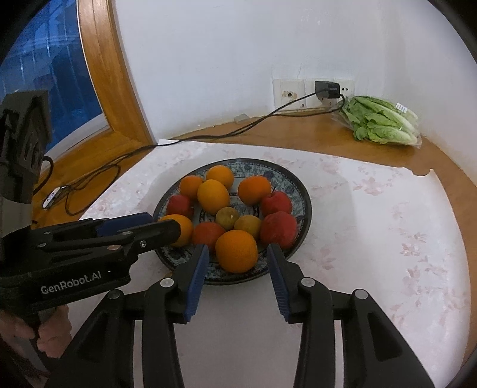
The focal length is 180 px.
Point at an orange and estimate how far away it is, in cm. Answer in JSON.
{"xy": [235, 248], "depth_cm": 13.5}
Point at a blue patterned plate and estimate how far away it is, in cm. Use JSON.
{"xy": [282, 179], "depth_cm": 21.8}
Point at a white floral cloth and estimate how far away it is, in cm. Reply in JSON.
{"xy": [385, 233], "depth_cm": 14.8}
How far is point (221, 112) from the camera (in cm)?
42.2
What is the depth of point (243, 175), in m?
0.244
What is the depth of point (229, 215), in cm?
17.4
